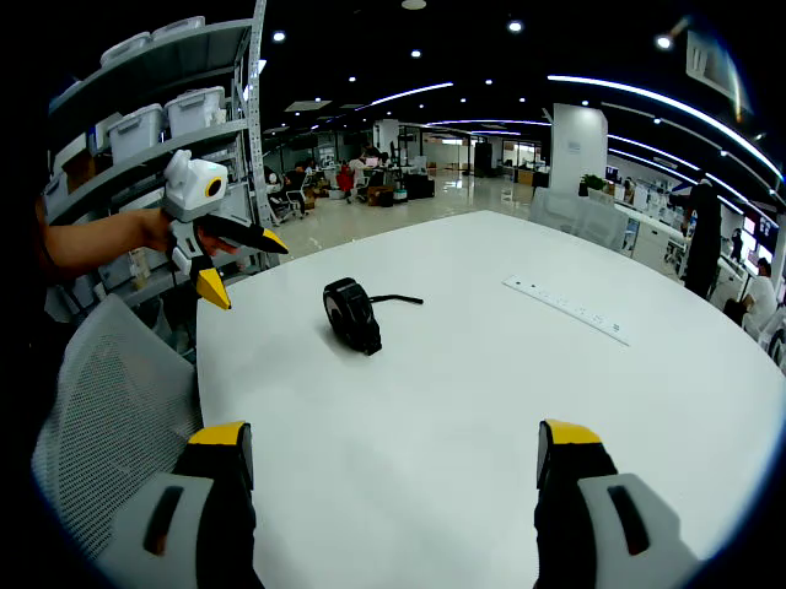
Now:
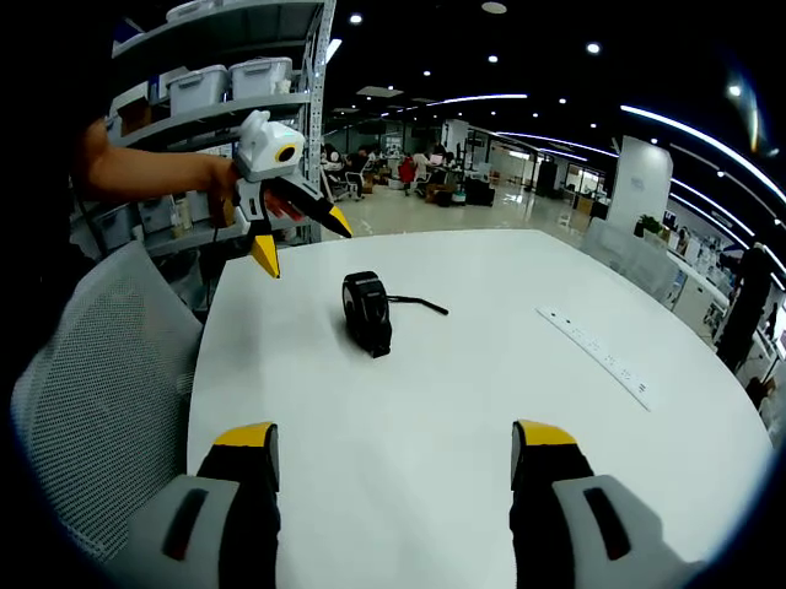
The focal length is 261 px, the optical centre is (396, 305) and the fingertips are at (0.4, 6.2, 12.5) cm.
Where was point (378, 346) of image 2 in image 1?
[370, 344]
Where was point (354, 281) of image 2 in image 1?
[335, 289]
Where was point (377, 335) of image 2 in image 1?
[367, 335]
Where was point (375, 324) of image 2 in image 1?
[363, 325]
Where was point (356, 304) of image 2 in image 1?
[343, 310]
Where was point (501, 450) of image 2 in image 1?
[501, 423]
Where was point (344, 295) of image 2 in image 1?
[327, 304]
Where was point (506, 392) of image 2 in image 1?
[495, 366]
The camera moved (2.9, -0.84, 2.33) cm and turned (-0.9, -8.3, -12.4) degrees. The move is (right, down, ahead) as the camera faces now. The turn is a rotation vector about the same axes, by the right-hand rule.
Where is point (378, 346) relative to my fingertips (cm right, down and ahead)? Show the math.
Same point in image 1: (370, 344)
Lens distortion: small
Corrected for the turn = (370, 344) rotated by (0.9, 8.3, 12.4) degrees = (400, 337)
Disparity in x = 400 - 378 = 22 px
Pixels from centre = 400 - 396 = 4 px
Depth = (focal length · move right - pixels from centre · move ahead) / disparity = (261 · 2.9 - 4 · 2.33) / 22 = (756.9 - 9.32) / 22 = 747.58 / 22 = 34.0 cm
Right of the camera = (x - centre x) · depth / focal length = (378 - 396) · 34.0 / 261 = -2.3 cm
Down from the camera = (y - centre y) · depth / focal length = (346 - 305) · 34.0 / 261 = 5.3 cm
Offset = (right, down, depth) - fingertips = (-2.3, 5.3, 34.0) - (0.4, 6.2, 12.5) = (-2.7, -0.9, 21.5) cm
Between the fingers? no
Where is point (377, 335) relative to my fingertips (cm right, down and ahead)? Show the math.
Same point in image 1: (367, 335)
Lens distortion: small
Corrected for the turn = (367, 335) rotated by (0.9, 8.3, 12.4) degrees = (399, 328)
Disparity in x = 399 - 377 = 22 px
Pixels from centre = 399 - 396 = 3 px
Depth = (focal length · move right - pixels from centre · move ahead) / disparity = (261 · 2.9 - 3 · 2.33) / 22 = (756.9 - 6.99) / 22 = 749.91 / 22 = 34.1 cm
Right of the camera = (x - centre x) · depth / focal length = (377 - 396) · 34.1 / 261 = -2.5 cm
Down from the camera = (y - centre y) · depth / focal length = (335 - 305) · 34.1 / 261 = 3.9 cm
Offset = (right, down, depth) - fingertips = (-2.5, 3.9, 34.1) - (0.4, 6.2, 12.5) = (-2.9, -2.3, 21.6) cm
Between the fingers? no
